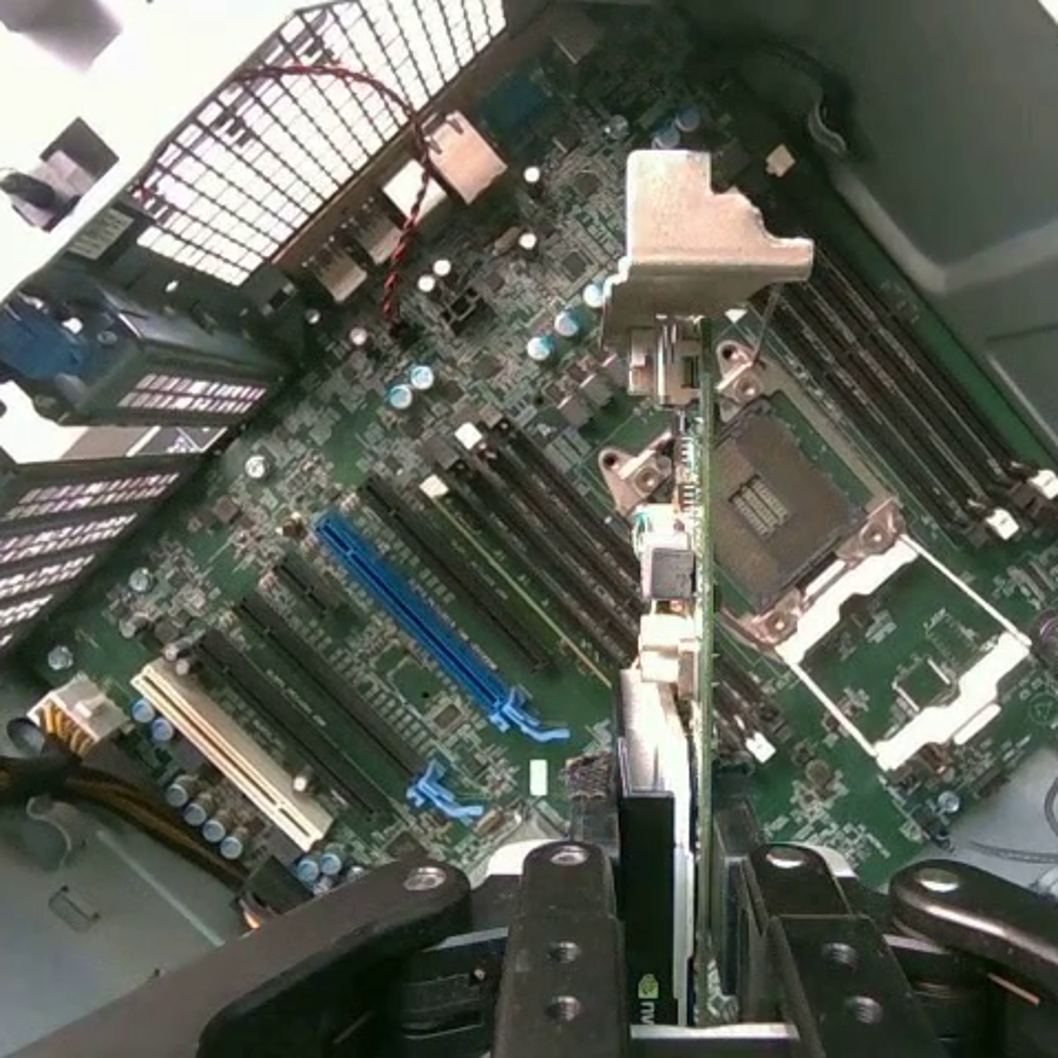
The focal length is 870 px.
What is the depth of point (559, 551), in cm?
30.7
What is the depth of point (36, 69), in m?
0.30
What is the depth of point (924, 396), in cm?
30.7
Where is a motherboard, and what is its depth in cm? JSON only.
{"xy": [385, 601], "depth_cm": 30.6}
